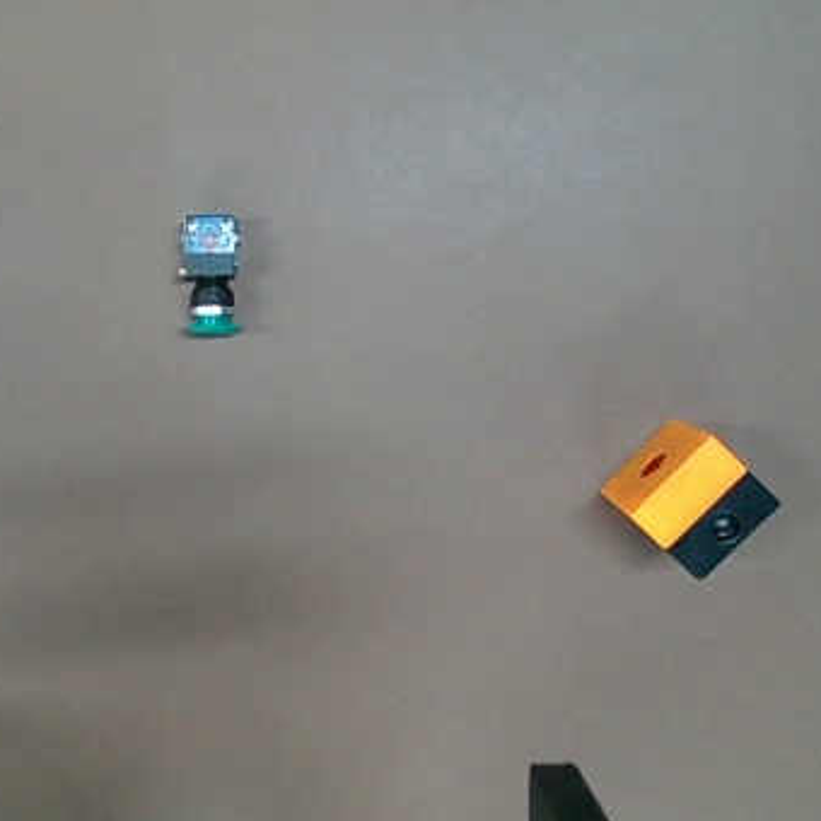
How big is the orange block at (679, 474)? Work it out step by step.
Physical span ≈ 7.3 cm
Edge pixels: (633, 521), (716, 437)
Span in the image = √((716 - 633)² + (521 - 437)²) = 118 px
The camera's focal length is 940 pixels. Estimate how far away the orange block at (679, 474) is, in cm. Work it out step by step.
Depth = focal length · physical span / span in the image = 940 · 7.3 / 118 = 58.2 cm
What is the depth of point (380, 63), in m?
0.617
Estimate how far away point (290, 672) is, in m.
0.693
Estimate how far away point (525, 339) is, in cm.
64.5
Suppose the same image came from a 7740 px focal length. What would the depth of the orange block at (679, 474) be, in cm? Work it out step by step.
Depth = focal length · physical span / span in the image = 7740 · 7.3 / 118 = 478.8 cm
